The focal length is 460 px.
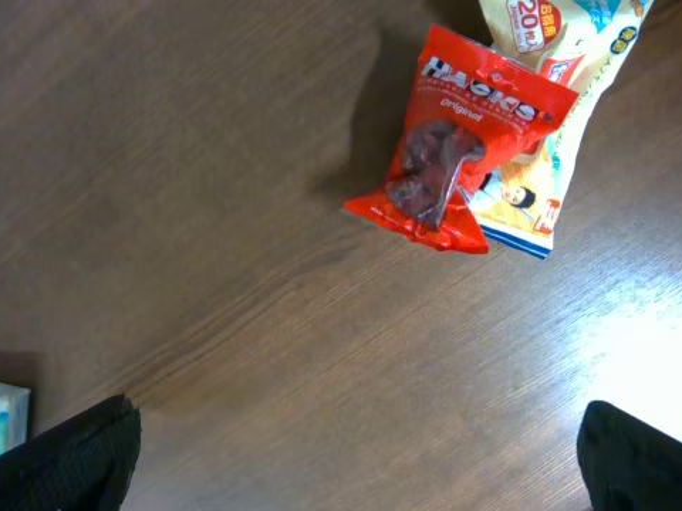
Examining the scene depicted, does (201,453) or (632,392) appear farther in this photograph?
(201,453)

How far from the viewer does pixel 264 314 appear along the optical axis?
1.348ft

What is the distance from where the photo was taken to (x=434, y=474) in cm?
40.7

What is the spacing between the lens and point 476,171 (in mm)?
313

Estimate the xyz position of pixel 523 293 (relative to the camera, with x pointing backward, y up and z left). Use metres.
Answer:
(-0.389, -0.032, -0.156)

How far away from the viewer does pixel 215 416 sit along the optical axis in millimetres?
422

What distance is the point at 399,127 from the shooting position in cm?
38.9

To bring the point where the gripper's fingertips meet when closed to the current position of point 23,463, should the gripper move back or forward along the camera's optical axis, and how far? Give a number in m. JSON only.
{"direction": "back", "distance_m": 0.028}

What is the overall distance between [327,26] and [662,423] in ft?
1.464

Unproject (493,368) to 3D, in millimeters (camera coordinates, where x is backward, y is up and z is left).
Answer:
(-396, -98, -133)

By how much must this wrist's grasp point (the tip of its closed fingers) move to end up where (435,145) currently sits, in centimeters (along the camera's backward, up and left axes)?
(-21.7, 11.0, -6.1)

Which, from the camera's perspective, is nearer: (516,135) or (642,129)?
(516,135)

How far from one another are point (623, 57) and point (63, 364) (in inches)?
20.82

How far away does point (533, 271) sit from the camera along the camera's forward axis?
0.387 meters

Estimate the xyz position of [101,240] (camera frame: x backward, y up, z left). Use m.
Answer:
(-0.420, 0.014, 0.215)

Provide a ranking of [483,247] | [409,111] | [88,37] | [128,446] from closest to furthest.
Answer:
[128,446], [483,247], [409,111], [88,37]

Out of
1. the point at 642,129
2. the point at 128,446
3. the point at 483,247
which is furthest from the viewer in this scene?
the point at 642,129

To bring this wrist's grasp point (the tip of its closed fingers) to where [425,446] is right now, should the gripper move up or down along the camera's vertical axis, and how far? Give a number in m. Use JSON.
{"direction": "down", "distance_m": 0.135}

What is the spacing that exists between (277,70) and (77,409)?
1.179 feet

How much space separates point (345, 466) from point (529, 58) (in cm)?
36.6

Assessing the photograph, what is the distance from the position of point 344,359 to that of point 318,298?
0.059 meters

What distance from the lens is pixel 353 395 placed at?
16.09 inches

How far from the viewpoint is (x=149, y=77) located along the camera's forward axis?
40.7 centimetres

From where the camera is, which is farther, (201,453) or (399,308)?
(201,453)

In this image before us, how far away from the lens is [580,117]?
345 millimetres

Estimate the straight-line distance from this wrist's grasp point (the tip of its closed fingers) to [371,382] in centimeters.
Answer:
32.2

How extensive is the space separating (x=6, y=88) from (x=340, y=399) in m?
0.409
